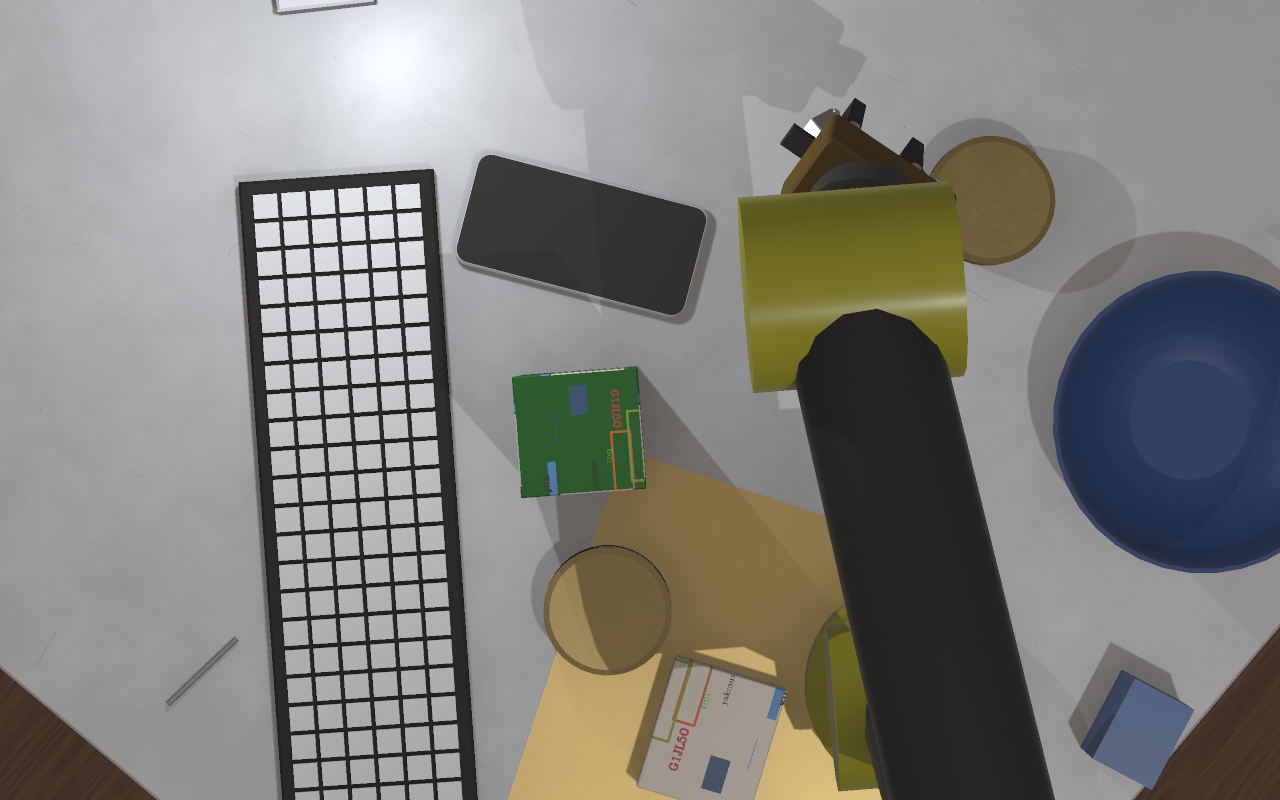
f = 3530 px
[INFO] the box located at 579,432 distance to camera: 2.17 meters
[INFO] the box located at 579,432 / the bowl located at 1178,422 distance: 0.44 meters
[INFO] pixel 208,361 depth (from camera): 2.36 meters
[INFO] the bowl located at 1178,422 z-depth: 2.36 meters
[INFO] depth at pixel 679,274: 2.35 meters
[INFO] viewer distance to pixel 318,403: 2.35 meters
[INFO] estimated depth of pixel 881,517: 1.84 meters
